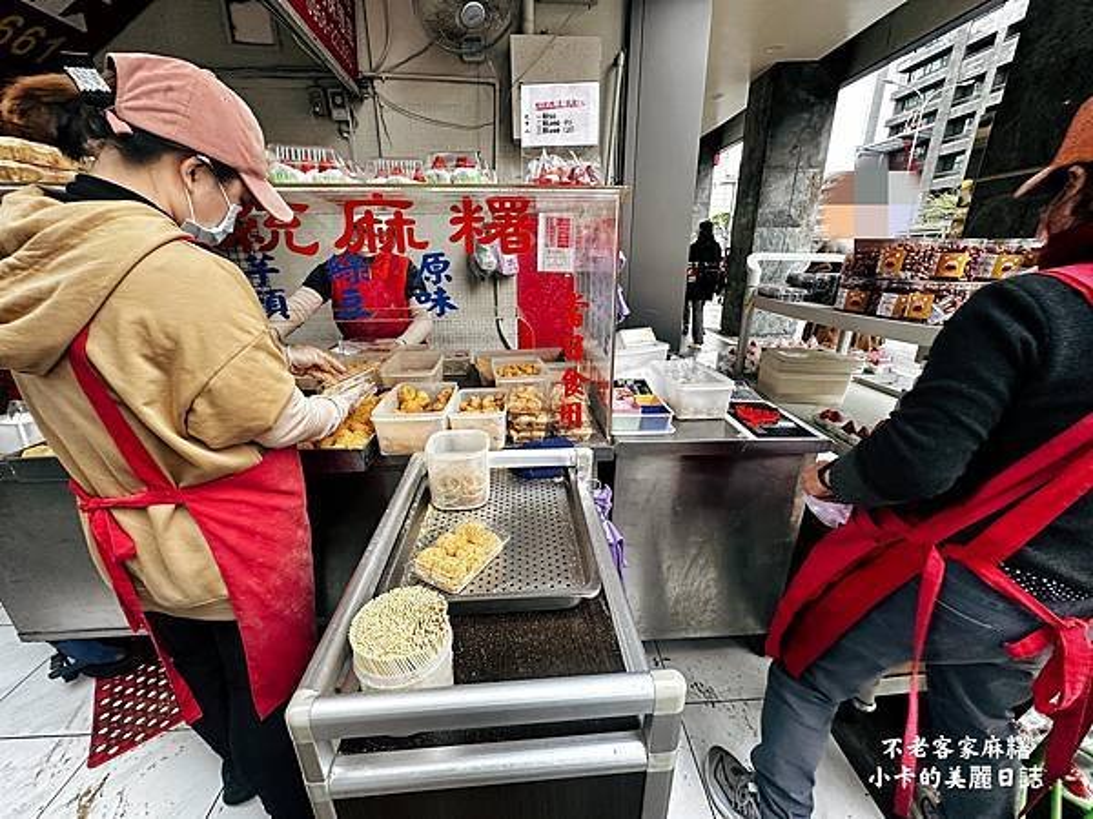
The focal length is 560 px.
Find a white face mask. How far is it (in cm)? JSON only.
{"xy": [217, 228], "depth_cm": 85.8}
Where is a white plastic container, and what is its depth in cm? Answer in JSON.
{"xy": [806, 375], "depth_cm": 188.4}
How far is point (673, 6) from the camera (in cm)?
187.0
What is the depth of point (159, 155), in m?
0.768
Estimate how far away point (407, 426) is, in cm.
121.3
